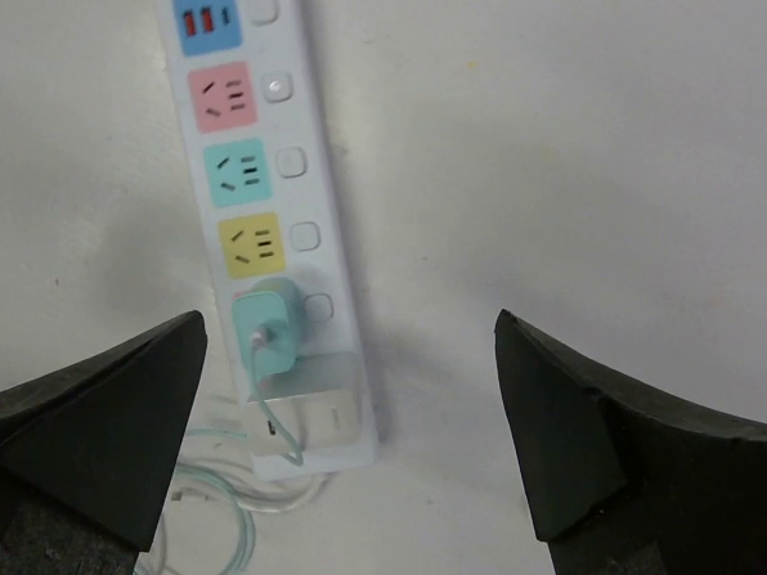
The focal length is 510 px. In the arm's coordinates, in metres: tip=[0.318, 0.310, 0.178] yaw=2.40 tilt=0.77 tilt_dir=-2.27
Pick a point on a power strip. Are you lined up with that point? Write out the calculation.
Power strip: pixel (231, 21)
Going straight down, the gripper lands at: (369, 263)
Error right in the image: about -0.074 m
Error up in the image: about 0.134 m
Image right, in the arm's axes = (cos(yaw), sin(yaw)) = (cos(2.40), sin(2.40)) = (-0.737, 0.675)
Image up, in the arm's axes = (-sin(yaw), cos(yaw)) = (-0.675, -0.737)
Move = error right * image right + error up * image up = -0.074 * (-0.737, 0.675) + 0.134 * (-0.675, -0.737) = (-0.036, -0.149) m
Goal = tip + move = (0.318, 0.310) + (-0.036, -0.149) = (0.282, 0.161) m
Distance to move = sqrt((-0.036)^2 + (-0.149)^2) = 0.153 m
Lined up (within 0.02 m)? 0.153 >= 0.02, so no
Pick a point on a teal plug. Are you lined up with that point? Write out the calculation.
Teal plug: pixel (270, 308)
Going straight down, the gripper lands at: (369, 263)
Error right in the image: about -0.046 m
Error up in the image: about -0.015 m
Image right, in the arm's axes = (cos(yaw), sin(yaw)) = (cos(2.40), sin(2.40)) = (-0.737, 0.675)
Image up, in the arm's axes = (-sin(yaw), cos(yaw)) = (-0.675, -0.737)
Move = error right * image right + error up * image up = -0.046 * (-0.737, 0.675) + (-0.015) * (-0.675, -0.737) = (0.044, -0.020) m
Goal = tip + move = (0.318, 0.310) + (0.044, -0.020) = (0.362, 0.290) m
Distance to move = sqrt(0.044^2 + (-0.020)^2) = 0.048 m
Lined up (within 0.02 m)? 0.048 >= 0.02, so no
